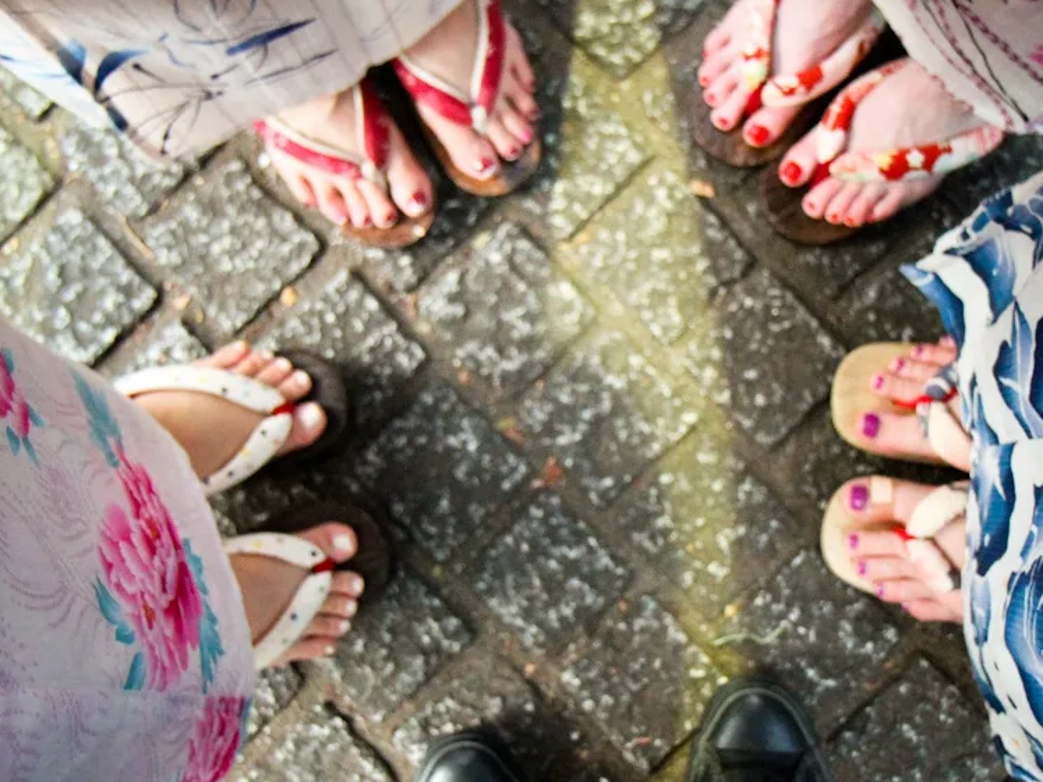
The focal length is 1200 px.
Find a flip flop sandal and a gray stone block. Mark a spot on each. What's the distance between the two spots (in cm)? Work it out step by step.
Flip flop sandal: at (865, 162), depth ≈ 87.5 cm
Gray stone block: at (643, 682), depth ≈ 90.0 cm
Gap in the image plane ≈ 41.7 cm
Depth gap = 90.0 - 87.5 = 2.5 cm
Distance = sqrt(gap in the image plane^2 + depth gap^2) = sqrt(41.7^2 + 2.5^2) = 41.8 cm
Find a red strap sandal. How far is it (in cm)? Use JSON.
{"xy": [763, 59], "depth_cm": 88.4}
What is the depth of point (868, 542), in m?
0.87
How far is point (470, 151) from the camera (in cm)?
89.0
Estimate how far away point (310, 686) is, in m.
0.91
